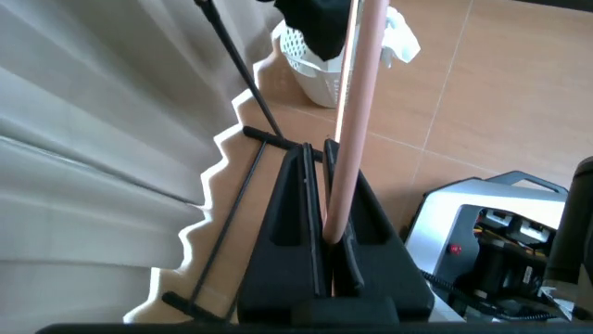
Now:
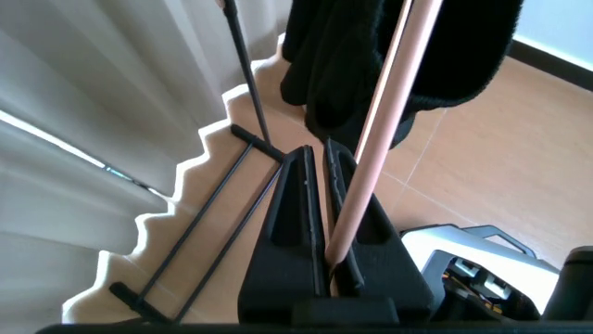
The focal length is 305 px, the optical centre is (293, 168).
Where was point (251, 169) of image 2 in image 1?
[269, 165]
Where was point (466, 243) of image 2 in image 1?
[493, 193]
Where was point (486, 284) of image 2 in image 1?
[522, 230]
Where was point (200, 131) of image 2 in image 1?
[215, 138]
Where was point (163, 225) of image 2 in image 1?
[203, 234]
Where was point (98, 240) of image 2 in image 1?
[145, 258]
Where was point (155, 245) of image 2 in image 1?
[198, 254]
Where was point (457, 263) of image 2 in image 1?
[488, 215]
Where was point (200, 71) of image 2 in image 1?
[204, 83]
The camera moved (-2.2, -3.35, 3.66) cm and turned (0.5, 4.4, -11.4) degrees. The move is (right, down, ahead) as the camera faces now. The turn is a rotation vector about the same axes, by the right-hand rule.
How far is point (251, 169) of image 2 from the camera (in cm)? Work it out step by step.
In image 1: (269, 165)
Lens distortion: small
Without the rotation = (269, 165) rotated by (-0.5, -4.4, 11.4) degrees = (246, 161)
Shift in y = 161 − 169 = -8 px, too small to triangulate
Depth ≈ 130.4 cm
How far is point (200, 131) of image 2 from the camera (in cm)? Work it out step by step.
In image 1: (215, 138)
Lens distortion: small
Without the rotation = (215, 138) rotated by (-0.5, -4.4, 11.4) degrees = (197, 123)
Shift in y = 123 − 131 = -8 px, too small to triangulate
Depth ≈ 130.0 cm
